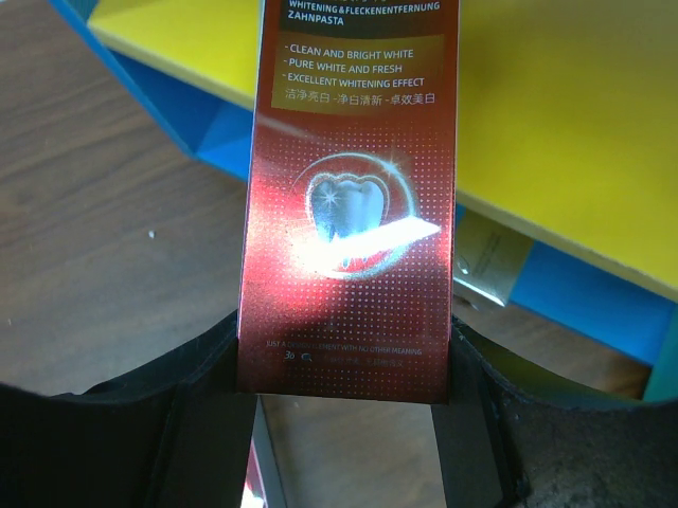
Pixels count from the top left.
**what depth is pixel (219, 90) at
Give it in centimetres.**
Around 16.4cm

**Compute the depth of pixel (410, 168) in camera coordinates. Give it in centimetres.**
Around 11.5cm

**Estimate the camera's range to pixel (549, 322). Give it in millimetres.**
Around 293mm

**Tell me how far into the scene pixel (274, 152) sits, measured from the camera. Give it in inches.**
Around 4.6in

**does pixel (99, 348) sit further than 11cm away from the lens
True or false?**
True

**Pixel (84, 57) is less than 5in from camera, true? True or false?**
False

